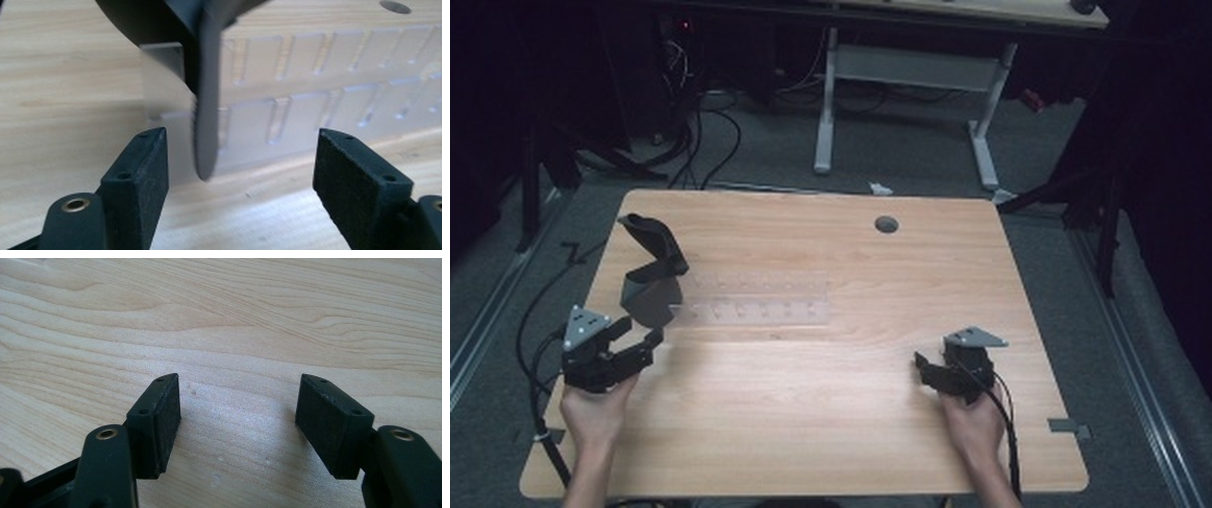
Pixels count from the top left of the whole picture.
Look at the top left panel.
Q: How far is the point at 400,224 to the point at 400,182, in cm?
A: 1.1 centimetres
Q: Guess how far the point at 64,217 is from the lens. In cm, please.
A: 6.4 centimetres
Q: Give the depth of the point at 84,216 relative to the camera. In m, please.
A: 0.065 metres
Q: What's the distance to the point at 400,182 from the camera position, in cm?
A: 7.5 centimetres
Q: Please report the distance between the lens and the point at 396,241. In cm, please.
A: 7.7 centimetres
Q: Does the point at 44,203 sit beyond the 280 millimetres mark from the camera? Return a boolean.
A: false
